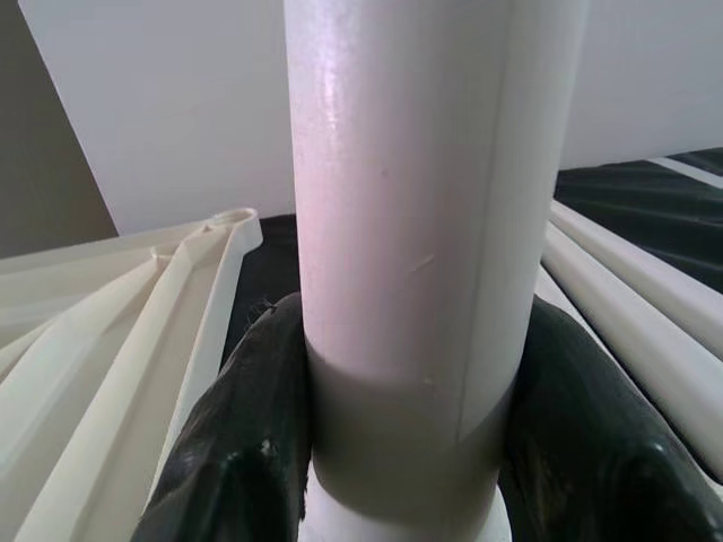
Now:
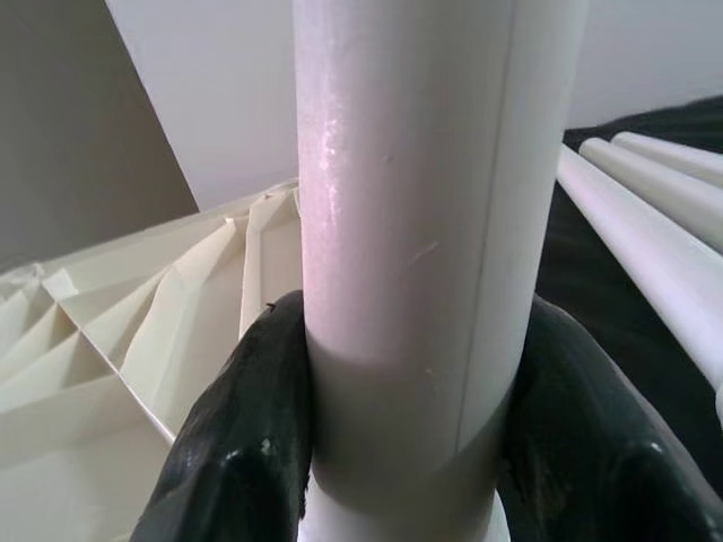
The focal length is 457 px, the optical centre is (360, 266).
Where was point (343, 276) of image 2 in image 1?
moved
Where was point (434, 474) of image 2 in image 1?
on the gripper
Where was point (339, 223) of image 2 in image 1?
moved
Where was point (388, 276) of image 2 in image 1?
moved
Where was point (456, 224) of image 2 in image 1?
moved
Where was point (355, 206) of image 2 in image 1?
moved
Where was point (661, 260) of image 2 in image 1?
hidden
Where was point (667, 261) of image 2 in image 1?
hidden
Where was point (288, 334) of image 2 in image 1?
on the gripper
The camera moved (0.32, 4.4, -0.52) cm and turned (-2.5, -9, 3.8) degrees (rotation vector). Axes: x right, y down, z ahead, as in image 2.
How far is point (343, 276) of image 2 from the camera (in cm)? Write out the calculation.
Same point in image 1: it moved, so can't triangulate
Depth ~ 6.3 cm
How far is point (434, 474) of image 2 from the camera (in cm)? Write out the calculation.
Same point in image 1: it moves with the camera, so can't triangulate
Depth ~ 6.9 cm
